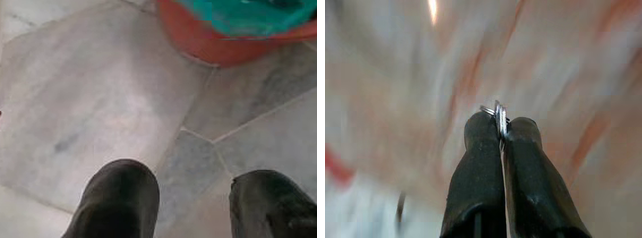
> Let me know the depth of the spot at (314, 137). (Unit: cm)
approximately 67.1 centimeters
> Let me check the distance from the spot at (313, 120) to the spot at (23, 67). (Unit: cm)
approximately 42.9 centimeters
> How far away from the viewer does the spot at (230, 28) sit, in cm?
approximately 40.2 centimeters
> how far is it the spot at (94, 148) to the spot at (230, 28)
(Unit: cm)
approximately 32.0 centimeters
